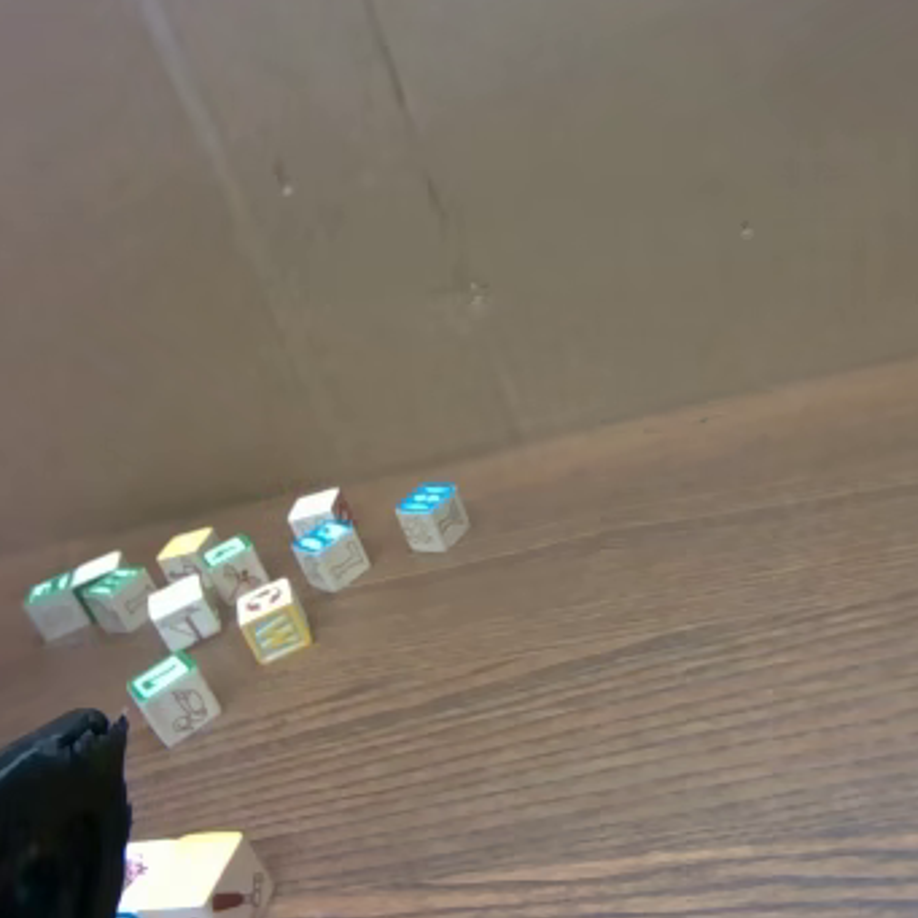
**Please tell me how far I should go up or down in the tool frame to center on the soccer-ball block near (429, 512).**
187 millimetres down

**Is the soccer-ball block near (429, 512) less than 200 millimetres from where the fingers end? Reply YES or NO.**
NO

